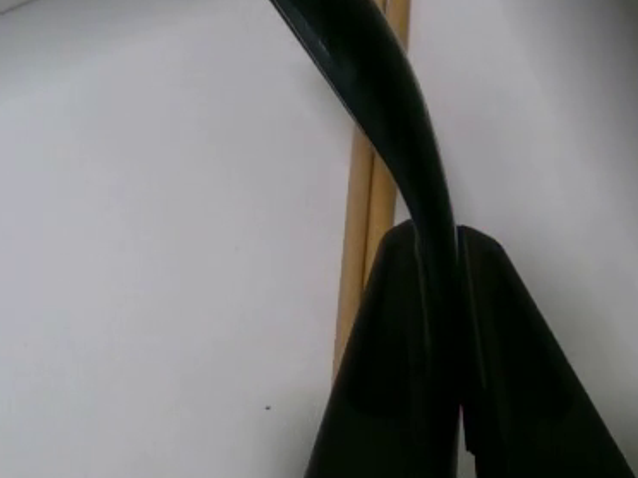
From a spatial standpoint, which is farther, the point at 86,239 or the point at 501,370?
the point at 86,239

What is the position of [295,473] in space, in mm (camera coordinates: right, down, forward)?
(-6, 65, 155)

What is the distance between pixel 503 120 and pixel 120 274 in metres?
0.121

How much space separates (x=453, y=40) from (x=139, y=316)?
0.406 feet

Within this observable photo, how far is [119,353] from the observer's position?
166 mm

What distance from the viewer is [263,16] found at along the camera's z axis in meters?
0.176

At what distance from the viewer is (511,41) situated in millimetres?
168

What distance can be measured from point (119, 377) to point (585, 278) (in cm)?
13.6

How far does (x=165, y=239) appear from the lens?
0.169 metres

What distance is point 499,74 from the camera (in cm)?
16.7

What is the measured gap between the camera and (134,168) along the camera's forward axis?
173 mm

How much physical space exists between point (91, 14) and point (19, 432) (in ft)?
0.403

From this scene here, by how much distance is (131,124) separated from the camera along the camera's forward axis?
0.175 meters

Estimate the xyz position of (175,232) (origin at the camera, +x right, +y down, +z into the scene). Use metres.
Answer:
(-0.040, -0.002, 0.169)

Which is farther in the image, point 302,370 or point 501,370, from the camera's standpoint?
point 302,370

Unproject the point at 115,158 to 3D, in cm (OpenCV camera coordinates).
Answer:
(-5.8, -2.3, 17.4)

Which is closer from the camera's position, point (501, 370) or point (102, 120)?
point (501, 370)

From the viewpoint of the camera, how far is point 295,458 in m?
0.155

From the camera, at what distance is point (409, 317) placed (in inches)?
3.65

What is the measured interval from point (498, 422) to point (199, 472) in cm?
10.8

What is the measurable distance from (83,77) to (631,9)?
169 mm
